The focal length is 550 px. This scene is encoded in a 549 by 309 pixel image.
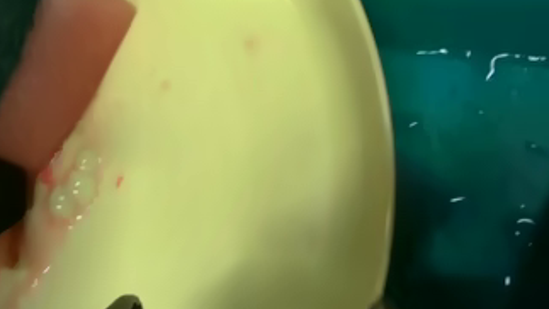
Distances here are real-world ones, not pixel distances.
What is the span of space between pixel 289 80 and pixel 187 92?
27 mm

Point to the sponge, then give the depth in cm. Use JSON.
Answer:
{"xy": [4, 43], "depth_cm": 12.7}

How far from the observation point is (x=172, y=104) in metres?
0.136

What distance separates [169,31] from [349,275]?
0.073m

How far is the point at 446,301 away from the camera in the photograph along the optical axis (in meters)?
0.124

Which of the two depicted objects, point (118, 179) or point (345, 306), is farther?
point (118, 179)

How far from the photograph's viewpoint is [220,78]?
13.2cm

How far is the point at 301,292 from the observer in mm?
120

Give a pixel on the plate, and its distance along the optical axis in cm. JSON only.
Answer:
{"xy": [221, 77], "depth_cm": 13.2}

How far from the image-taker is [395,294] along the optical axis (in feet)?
0.418

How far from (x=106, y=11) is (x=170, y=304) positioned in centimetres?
7.5

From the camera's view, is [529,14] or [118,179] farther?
[118,179]

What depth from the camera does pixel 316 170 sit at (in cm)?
12.0

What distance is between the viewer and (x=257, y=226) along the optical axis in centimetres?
12.7

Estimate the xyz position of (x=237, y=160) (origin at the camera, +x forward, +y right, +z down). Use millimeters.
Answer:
(129, -9, 1)

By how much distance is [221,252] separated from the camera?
0.130 meters

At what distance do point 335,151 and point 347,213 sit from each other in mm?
13

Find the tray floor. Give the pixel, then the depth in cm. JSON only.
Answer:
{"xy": [480, 128], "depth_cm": 12.7}

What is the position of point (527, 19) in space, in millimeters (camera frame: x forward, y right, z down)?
(121, 55, -30)
